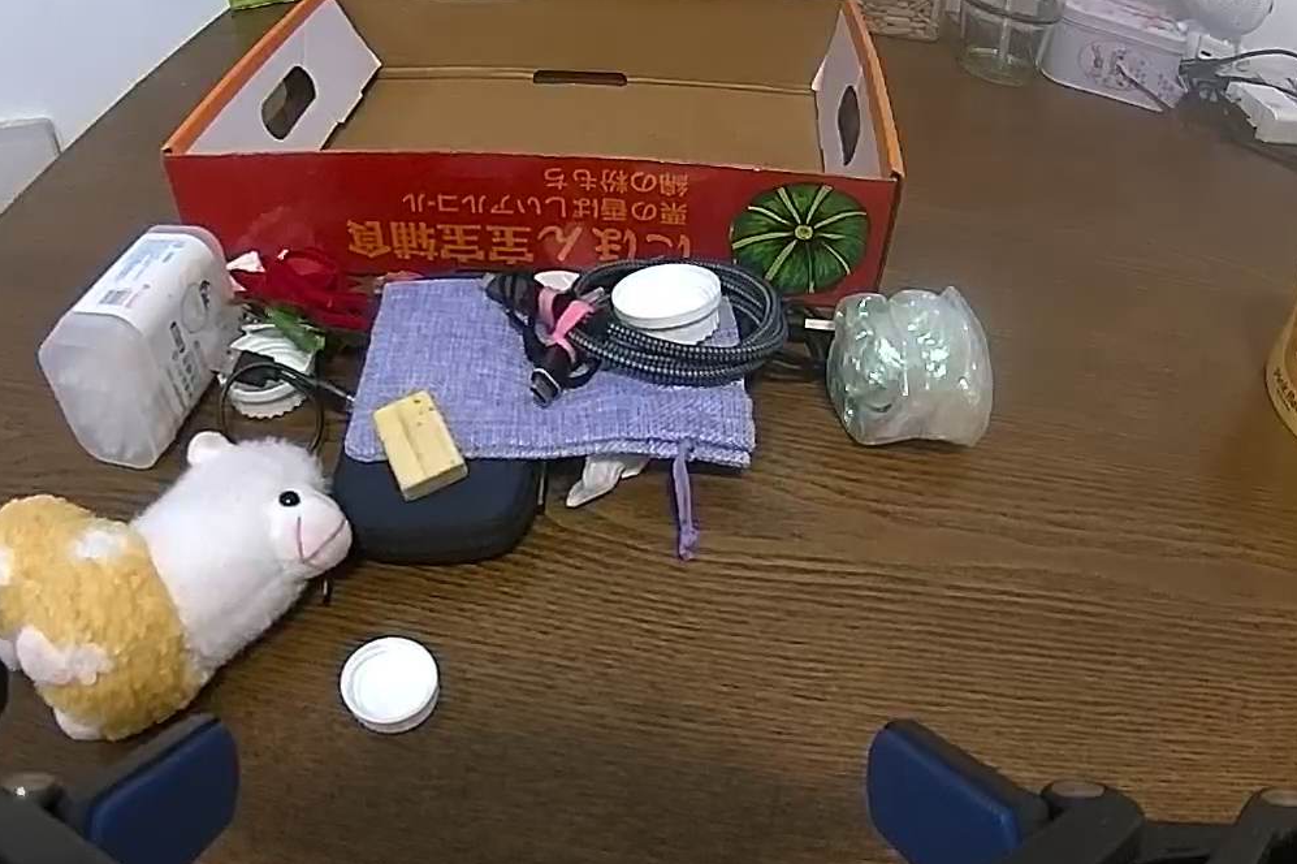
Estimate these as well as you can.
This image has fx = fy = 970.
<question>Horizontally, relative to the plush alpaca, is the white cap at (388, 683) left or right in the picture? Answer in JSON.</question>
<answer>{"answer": "right"}</answer>
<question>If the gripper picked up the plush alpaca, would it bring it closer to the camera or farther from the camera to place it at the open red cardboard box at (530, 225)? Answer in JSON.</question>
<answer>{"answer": "farther"}</answer>
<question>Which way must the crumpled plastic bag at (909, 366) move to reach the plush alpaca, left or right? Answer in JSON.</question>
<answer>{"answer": "left"}</answer>
